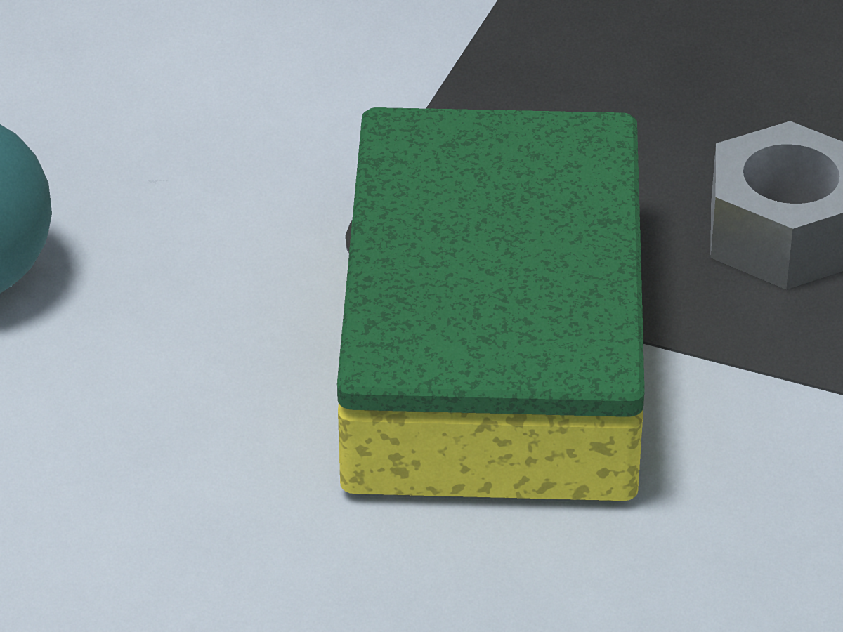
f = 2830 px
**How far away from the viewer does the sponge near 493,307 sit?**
Approximately 21.6 inches

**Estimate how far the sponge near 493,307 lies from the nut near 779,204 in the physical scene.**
Approximately 3.1 inches

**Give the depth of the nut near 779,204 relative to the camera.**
Approximately 23.3 inches

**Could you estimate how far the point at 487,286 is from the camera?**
Approximately 21.8 inches

